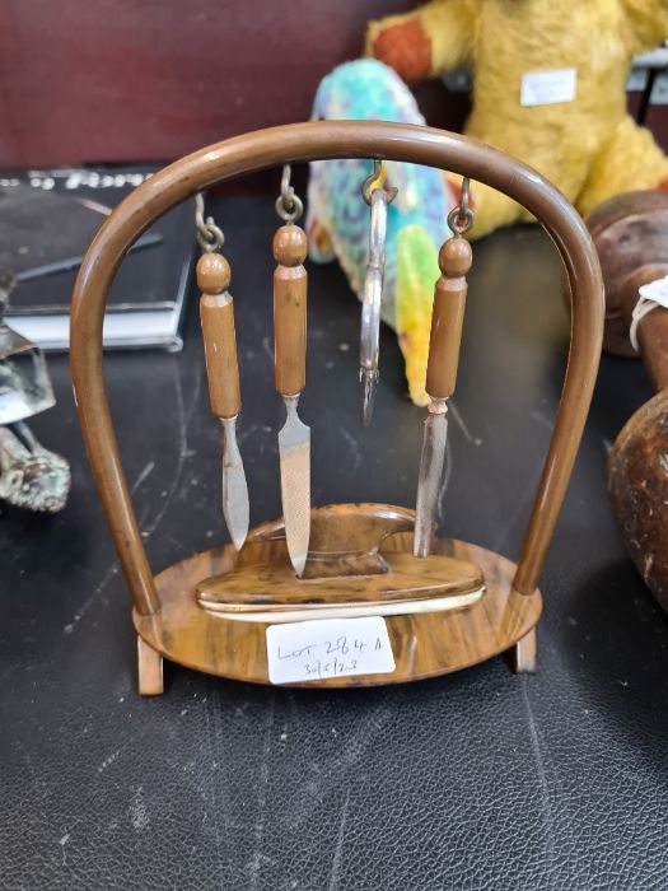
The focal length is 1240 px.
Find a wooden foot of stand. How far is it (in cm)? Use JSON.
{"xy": [264, 588], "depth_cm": 40.5}
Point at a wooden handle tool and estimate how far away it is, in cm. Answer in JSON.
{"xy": [292, 388], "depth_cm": 36.3}
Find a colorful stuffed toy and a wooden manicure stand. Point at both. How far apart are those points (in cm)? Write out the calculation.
Colorful stuffed toy: at (403, 214), depth ~ 52.2 cm
Wooden manicure stand: at (345, 539), depth ~ 41.3 cm
Gap in the image plane ~ 13.1 cm
Depth gap = 52.2 - 41.3 = 10.9 cm
Straight-line distance = sqrt(gap in the image plane**2 + depth gap**2) = sqrt(13.1**2 + 10.9**2) = 17.0 cm
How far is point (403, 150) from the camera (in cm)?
33.7
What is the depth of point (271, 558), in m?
0.416
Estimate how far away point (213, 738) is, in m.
0.402
